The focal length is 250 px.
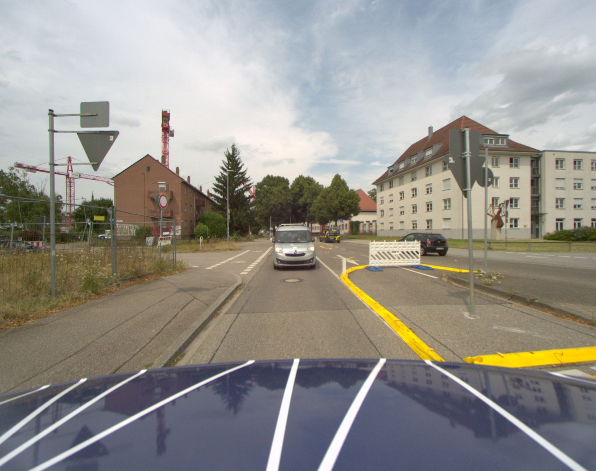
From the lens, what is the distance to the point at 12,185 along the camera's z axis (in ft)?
141

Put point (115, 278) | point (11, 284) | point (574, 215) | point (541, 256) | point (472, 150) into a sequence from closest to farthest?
point (472, 150) < point (11, 284) < point (115, 278) < point (541, 256) < point (574, 215)

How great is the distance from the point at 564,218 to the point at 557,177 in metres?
5.67

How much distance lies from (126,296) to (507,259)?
58.1ft

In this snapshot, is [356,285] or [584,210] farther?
[584,210]

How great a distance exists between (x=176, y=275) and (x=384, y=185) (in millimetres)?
50095

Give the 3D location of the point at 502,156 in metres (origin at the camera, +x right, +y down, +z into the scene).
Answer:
(26.94, -10.40, 33.48)

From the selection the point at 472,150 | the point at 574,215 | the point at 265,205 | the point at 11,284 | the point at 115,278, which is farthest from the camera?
the point at 265,205

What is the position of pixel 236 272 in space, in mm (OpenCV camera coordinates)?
(-2599, 1557, 10710)

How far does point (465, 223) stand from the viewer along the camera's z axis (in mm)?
32895

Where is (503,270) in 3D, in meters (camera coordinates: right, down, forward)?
(8.38, 1.40, 10.43)

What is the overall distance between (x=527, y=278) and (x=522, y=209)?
112 ft

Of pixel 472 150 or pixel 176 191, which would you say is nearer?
pixel 472 150

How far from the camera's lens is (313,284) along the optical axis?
8.08 meters

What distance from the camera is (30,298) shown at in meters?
4.57

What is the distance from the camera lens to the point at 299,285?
7957mm

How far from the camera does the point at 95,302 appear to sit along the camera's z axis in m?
5.45

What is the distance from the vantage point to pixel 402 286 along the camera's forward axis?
24.5 feet

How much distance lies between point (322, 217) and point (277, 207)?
13347 millimetres

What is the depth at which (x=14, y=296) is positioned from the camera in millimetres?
4574

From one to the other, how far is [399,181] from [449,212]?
14173 millimetres

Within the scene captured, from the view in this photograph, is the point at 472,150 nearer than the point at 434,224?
Yes

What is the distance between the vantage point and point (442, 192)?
35915 mm
